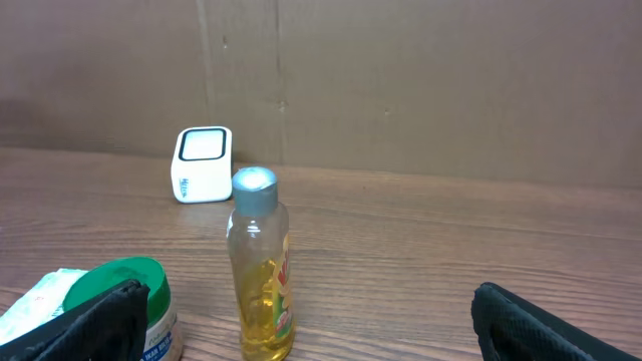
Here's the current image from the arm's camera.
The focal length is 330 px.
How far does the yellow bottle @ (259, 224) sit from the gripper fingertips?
13.6 centimetres.
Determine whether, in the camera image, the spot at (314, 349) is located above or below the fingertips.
Below.
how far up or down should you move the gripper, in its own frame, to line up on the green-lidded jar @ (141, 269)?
Down: 9.8 centimetres.
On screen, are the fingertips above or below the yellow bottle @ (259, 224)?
Below.
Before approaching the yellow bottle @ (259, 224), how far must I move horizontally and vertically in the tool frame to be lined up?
Left: 4.1 centimetres, then down: 5.1 centimetres.
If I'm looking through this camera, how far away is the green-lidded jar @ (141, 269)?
25.2 centimetres.
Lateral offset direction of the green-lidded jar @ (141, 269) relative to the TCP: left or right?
Left.
